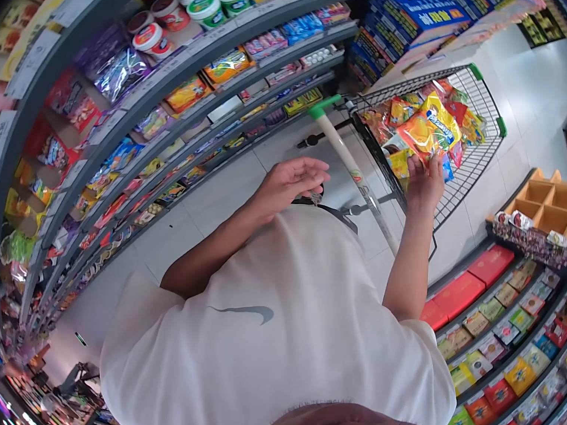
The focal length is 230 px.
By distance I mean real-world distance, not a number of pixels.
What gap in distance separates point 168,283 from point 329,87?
1.253 meters

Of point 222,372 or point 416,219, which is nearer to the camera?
point 222,372

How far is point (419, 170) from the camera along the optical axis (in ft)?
1.351

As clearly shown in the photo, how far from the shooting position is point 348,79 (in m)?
1.027

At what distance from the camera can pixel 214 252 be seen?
1.122ft

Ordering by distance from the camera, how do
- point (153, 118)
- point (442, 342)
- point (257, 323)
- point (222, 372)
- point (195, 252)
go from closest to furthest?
point (222, 372) → point (257, 323) → point (195, 252) → point (153, 118) → point (442, 342)

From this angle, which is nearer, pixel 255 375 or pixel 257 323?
pixel 255 375

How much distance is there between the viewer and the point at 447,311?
109.1 centimetres

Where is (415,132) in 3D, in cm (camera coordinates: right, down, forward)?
(25.8, -15.9, 37.6)

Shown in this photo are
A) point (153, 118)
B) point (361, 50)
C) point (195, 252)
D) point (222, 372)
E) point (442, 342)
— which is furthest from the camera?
point (442, 342)

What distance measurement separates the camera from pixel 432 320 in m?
1.110

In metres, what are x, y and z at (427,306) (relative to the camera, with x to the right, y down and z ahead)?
(0.991, 0.639, 1.246)

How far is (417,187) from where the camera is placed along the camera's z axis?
39.4 cm

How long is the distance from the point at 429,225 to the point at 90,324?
307.7 cm

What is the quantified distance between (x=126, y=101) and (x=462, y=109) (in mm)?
1084

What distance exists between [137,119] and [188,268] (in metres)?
0.326

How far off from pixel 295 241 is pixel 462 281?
5.212ft

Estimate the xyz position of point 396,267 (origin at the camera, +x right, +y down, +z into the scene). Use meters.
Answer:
(0.219, 0.106, 0.396)

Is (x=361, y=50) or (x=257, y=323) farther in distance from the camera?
(x=361, y=50)

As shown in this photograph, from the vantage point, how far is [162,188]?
1020 millimetres

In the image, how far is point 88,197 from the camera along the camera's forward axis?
21.47 inches

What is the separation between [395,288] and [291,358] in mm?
291

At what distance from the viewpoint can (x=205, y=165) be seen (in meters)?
1.194
